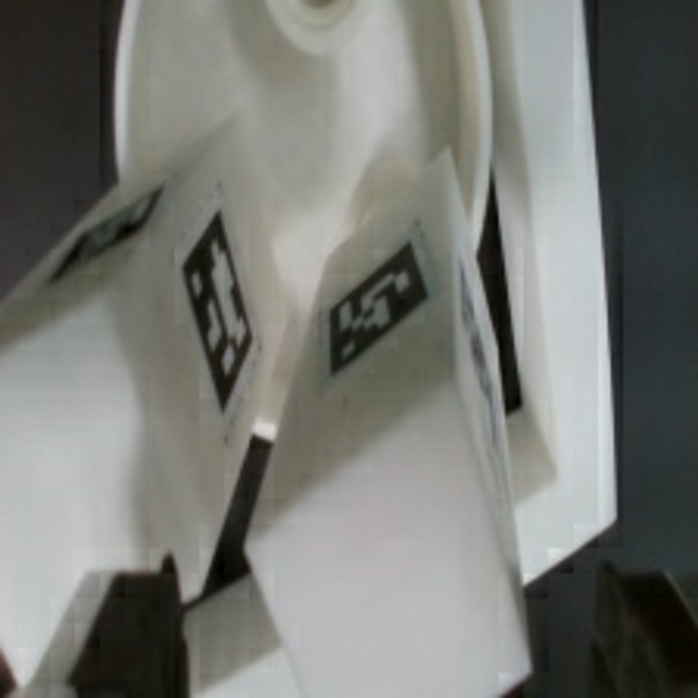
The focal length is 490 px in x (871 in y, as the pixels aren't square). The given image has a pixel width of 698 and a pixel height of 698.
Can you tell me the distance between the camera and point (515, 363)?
0.620 ft

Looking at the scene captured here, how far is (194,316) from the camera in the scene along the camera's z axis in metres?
0.096

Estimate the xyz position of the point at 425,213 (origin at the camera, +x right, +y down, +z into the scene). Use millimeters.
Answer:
(16, -16, 109)

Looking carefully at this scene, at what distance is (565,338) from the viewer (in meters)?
0.156

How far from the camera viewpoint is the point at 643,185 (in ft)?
0.593

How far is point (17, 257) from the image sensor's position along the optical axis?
160 mm

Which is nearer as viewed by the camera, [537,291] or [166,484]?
[166,484]

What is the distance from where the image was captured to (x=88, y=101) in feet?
0.501

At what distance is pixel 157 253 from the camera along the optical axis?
0.285ft

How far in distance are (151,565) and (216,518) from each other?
0.014 m

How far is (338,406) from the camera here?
8.2 cm

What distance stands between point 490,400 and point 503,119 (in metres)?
0.067

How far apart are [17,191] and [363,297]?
12.3 centimetres

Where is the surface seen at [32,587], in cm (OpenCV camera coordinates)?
(-5.3, 2.3, 8.2)

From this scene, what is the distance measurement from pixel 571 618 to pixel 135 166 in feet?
0.676

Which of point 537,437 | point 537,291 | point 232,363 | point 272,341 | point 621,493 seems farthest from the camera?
point 621,493

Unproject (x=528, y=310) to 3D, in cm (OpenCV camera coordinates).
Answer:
(5.8, -0.6, 16.5)

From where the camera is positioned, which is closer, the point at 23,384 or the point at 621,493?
the point at 23,384

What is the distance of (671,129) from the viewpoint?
177 mm

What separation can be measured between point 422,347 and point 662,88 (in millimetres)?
146

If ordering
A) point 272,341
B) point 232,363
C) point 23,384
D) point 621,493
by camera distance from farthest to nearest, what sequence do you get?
point 621,493 → point 272,341 → point 232,363 → point 23,384

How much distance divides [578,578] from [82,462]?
0.675 ft

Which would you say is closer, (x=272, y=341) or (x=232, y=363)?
(x=232, y=363)
